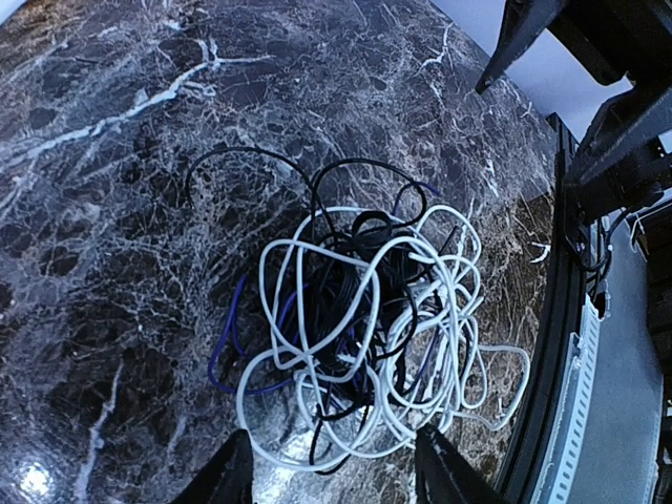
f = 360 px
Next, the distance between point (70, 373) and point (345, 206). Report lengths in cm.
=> about 17.3 centimeters
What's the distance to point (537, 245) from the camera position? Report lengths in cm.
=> about 31.6 centimeters
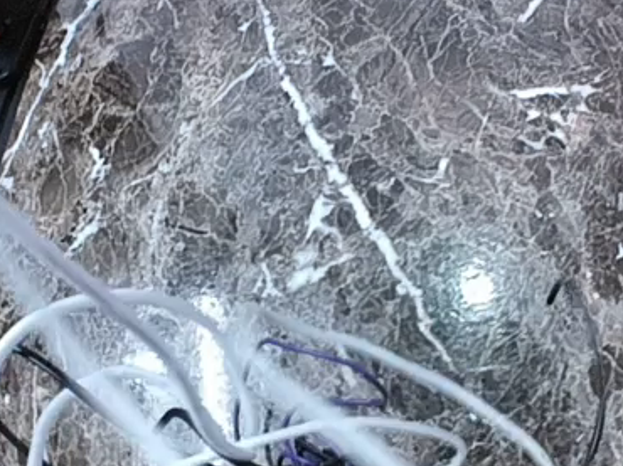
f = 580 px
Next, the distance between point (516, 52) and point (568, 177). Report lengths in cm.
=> about 7.8 centimeters
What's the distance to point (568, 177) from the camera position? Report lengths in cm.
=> about 21.8 centimeters
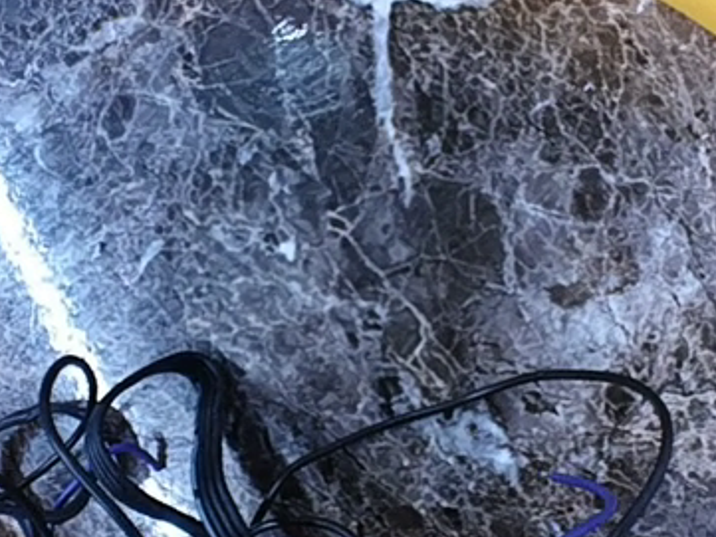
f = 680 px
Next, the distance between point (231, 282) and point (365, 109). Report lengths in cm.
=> about 4.5 centimeters
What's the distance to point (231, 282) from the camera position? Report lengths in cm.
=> about 14.0 centimeters
